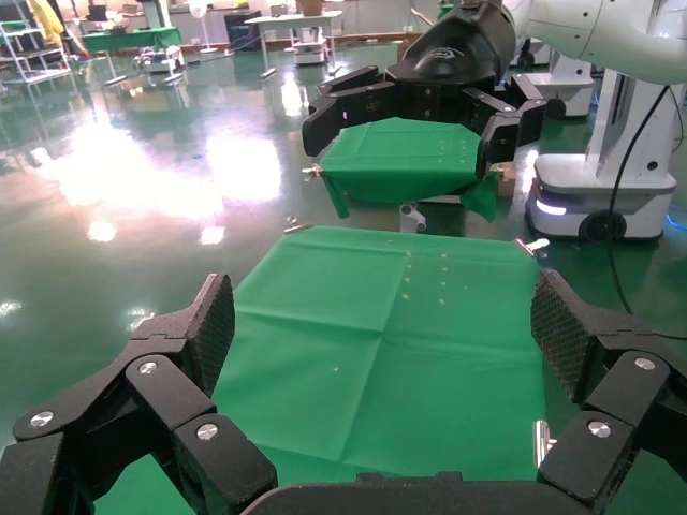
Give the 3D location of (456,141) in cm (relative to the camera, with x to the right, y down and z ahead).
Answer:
(41.2, -42.3, 169.4)

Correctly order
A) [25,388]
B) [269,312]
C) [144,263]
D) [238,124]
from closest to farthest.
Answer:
[269,312], [25,388], [144,263], [238,124]

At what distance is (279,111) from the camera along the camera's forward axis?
177.18 inches

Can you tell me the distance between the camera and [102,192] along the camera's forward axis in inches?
120.94

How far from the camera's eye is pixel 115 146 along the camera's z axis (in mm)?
3799

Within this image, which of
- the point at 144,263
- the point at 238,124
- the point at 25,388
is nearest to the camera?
the point at 25,388

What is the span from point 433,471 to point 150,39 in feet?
21.505

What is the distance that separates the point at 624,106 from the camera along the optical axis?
1858 mm

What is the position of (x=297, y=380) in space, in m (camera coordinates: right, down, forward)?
(-0.074, 0.199, 0.756)

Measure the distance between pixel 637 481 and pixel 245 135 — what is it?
3.525 m

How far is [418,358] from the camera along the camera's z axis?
773 mm

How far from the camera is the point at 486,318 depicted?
0.844 m

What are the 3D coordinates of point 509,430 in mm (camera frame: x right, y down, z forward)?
(231, 241, 639)

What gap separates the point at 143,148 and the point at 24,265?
5.446ft

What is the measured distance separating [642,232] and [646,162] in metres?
0.365

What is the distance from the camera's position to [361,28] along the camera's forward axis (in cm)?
684.3

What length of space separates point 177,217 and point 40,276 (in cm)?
76.4

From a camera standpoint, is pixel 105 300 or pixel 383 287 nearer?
pixel 383 287

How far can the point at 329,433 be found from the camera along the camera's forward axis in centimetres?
66.5

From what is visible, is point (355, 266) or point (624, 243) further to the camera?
point (624, 243)

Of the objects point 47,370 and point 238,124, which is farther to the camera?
point 238,124

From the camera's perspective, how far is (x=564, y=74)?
11.686 ft

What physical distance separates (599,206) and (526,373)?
5.470ft
